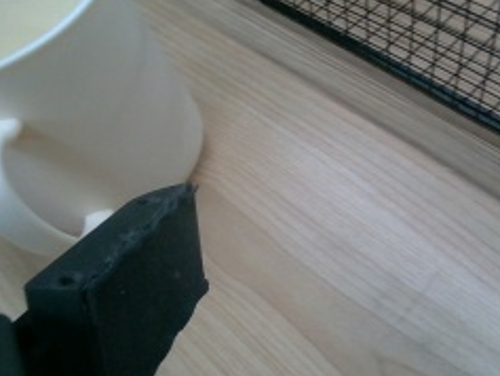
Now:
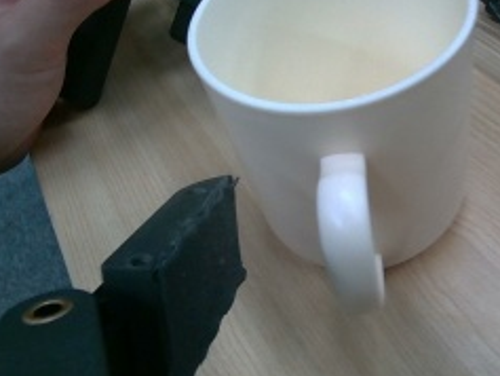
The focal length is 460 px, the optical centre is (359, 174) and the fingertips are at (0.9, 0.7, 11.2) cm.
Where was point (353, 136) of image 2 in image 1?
[3, 104]
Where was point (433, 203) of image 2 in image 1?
[146, 157]
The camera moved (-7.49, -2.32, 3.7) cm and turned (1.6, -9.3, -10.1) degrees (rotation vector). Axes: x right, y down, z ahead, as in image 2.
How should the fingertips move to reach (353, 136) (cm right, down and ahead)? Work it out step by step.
In image 1: (3, 104)
Lens distortion: small
With the camera's turn undone = (3, 104) rotated by (-1.6, 9.3, 10.1) degrees = (125, 74)
Shift in x = 125 − 353 = -228 px
Pixels from centre = 125 − 359 = -234 px
Depth = (focal length × move right − pixels from centre × move ahead) ÷ shift = (460 × (-7.49) − (-234) × 3.7) ÷ (-228) = (-3445.4 − (-865.8)) ÷ (-228) = -2579.6 ÷ (-228) = 11.3 cm
Right of the camera = (x − centre x) × depth ÷ focal length = (353 − 359) × 11.3 ÷ 460 = -0.1 cm
Down from the camera = (y − centre y) × depth ÷ focal length = (136 − 174) × 11.3 ÷ 460 = -0.9 cm
Offset = (right, down, depth) − fingertips = (-0.1, -0.9, 11.3) − (0.9, 0.7, 11.2) = (-1.0, -1.6, 0.1) cm
Between the fingers? maybe
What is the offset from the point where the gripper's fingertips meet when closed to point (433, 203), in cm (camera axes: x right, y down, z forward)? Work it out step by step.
In image 1: (146, 157)
Lens distortion: small
With the camera's turn undone = (146, 157) rotated by (-1.6, 9.3, 10.1) degrees = (236, 142)
Shift in x = 236 − 433 = -197 px
Pixels from centre = 236 − 359 = -123 px
Depth = (focal length × move right − pixels from centre × move ahead) ÷ shift = (460 × (-7.49) − (-123) × 3.7) ÷ (-197) = (-3445.4 − (-455.1)) ÷ (-197) = -2990.3 ÷ (-197) = 15.2 cm
Right of the camera = (x − centre x) × depth ÷ focal length = (433 − 359) × 15.2 ÷ 460 = 2.4 cm
Down from the camera = (y − centre y) × depth ÷ focal length = (203 − 174) × 15.2 ÷ 460 = 1.0 cm
Offset = (right, down, depth) − fingertips = (2.4, 1.0, 15.2) − (0.9, 0.7, 11.2) = (1.5, 0.3, 4.0) cm
Between the fingers? no
